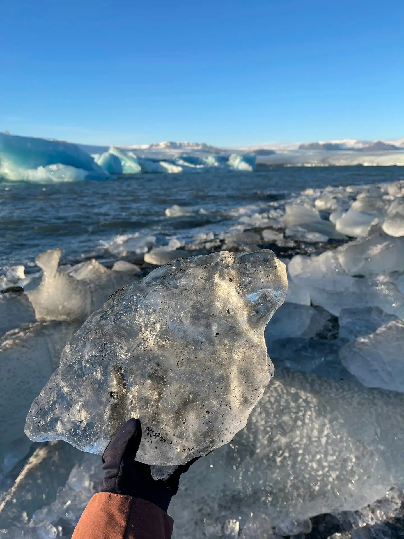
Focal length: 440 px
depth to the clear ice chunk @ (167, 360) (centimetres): 45.9
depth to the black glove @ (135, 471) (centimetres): 42.2
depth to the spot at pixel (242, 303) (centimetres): 45.0
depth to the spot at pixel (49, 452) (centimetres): 58.4
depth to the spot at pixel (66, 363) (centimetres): 49.3
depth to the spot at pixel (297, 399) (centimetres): 59.7
